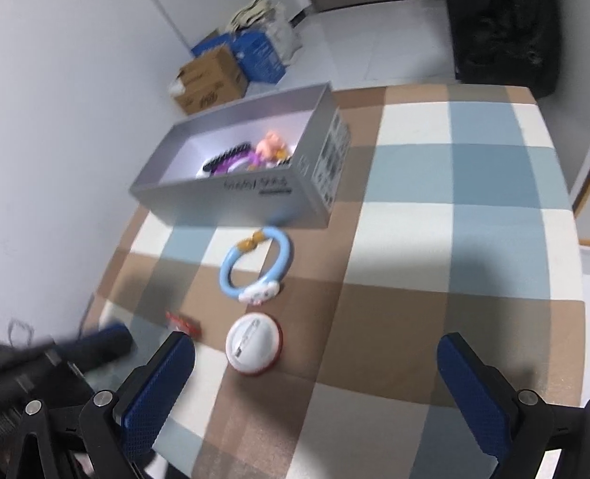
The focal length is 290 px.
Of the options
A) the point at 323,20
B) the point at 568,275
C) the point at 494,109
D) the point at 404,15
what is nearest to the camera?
the point at 568,275

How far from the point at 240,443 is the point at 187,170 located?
269 mm

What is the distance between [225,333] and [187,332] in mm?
31

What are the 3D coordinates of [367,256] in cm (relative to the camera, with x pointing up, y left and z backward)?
(-1.1, -4.5, -17.7)

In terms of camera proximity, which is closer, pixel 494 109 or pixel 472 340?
pixel 472 340

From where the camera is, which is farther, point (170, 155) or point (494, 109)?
point (170, 155)

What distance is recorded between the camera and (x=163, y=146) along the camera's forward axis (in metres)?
0.271

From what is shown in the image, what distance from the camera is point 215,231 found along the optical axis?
9.87 inches

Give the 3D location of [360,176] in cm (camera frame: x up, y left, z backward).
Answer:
(4.8, -5.0, -21.5)

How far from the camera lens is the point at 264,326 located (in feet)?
0.580

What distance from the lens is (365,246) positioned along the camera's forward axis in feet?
0.596

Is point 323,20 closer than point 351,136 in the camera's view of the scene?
No

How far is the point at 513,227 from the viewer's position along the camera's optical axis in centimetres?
14.2

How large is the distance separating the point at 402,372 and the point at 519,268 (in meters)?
0.089

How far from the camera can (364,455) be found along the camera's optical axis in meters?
0.115

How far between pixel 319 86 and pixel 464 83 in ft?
1.195

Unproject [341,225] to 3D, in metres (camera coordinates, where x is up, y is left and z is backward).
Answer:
(0.009, -0.031, -0.199)

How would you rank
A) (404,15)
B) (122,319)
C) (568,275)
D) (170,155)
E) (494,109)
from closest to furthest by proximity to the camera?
(568,275) → (494,109) → (122,319) → (170,155) → (404,15)

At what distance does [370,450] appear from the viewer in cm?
11.5

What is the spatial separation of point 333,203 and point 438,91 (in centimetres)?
16.4

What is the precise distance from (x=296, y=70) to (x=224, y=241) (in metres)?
1.374

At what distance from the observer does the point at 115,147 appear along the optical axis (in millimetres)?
918

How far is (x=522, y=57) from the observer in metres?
0.233
